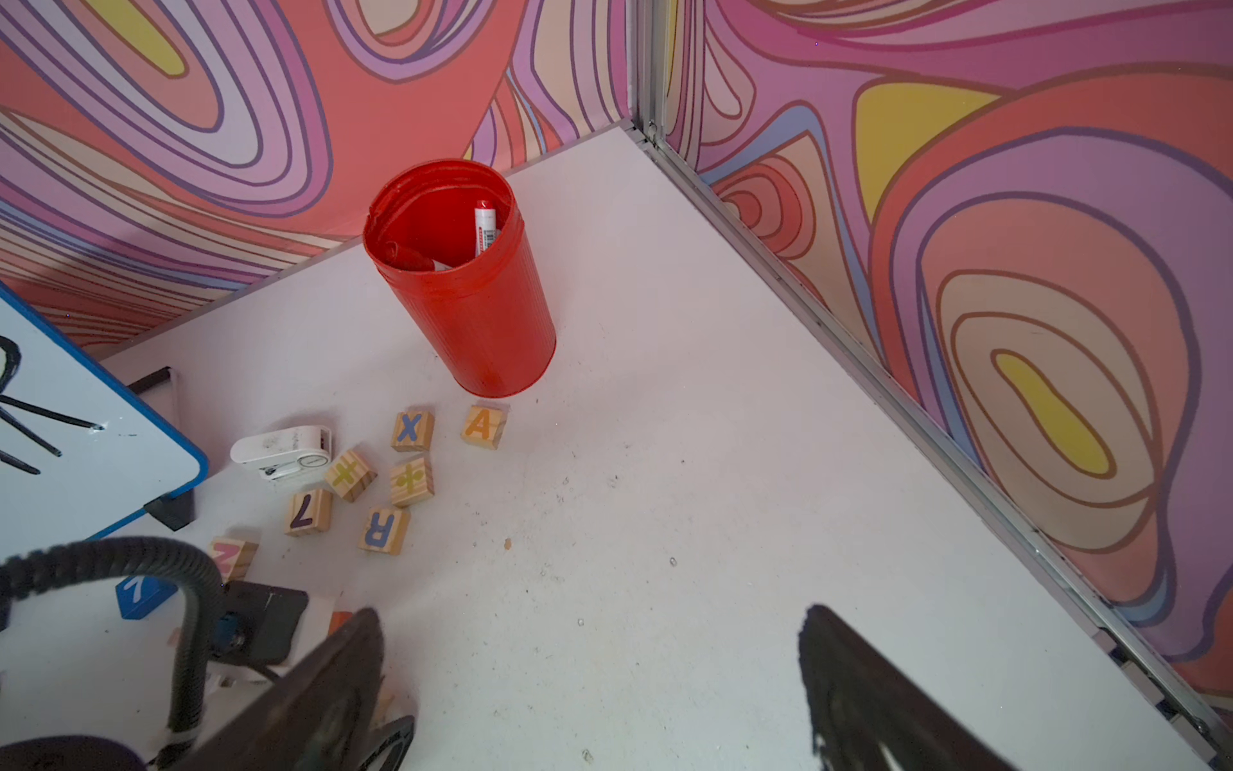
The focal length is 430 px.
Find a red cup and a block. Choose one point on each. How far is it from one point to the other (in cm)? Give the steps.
Red cup: at (477, 306), depth ≈ 30.2 cm
Block: at (387, 523), depth ≈ 34.4 cm
Gap across the image ≈ 17.4 cm
Depth gap = 34.4 - 30.2 = 4.2 cm
Straight-line distance = sqrt(gap across the image^2 + depth gap^2) = sqrt(17.4^2 + 4.2^2) = 17.9 cm
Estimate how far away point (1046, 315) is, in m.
0.281
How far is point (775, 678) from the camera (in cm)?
28.6
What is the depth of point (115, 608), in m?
0.348
